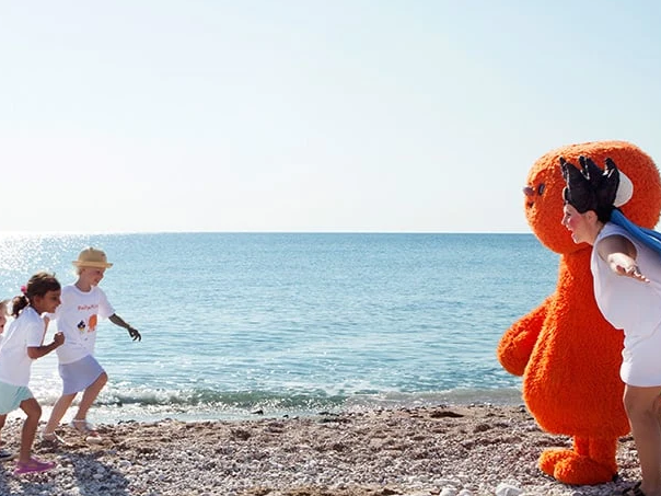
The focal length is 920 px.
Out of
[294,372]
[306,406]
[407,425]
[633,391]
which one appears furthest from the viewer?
[294,372]

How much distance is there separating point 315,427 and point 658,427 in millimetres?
4299

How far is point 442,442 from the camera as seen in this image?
7891 mm

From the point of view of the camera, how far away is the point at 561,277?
6.55 meters

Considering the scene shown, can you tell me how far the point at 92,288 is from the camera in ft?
27.1

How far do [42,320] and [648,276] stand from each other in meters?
4.34

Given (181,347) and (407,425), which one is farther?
(181,347)

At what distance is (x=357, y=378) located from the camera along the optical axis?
1560 centimetres

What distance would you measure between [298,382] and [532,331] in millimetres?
8803

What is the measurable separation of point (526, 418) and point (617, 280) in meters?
4.65

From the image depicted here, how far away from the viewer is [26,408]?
680cm

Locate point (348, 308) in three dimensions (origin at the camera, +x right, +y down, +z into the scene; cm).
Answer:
(62, 209, 3183)

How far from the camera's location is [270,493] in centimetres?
618

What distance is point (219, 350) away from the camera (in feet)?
64.4

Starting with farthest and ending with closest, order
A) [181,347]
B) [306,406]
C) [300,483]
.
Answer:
[181,347], [306,406], [300,483]

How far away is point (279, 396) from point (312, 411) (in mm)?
1079

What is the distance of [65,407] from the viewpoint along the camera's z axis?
7.99 m

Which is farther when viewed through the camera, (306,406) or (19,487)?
(306,406)

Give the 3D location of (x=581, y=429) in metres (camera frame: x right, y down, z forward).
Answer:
(1.69, 1.22, 6.20)

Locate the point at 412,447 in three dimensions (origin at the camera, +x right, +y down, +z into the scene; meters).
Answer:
(0.69, 1.68, 7.72)

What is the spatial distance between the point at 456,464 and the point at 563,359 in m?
1.42

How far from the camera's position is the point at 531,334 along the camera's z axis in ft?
22.2
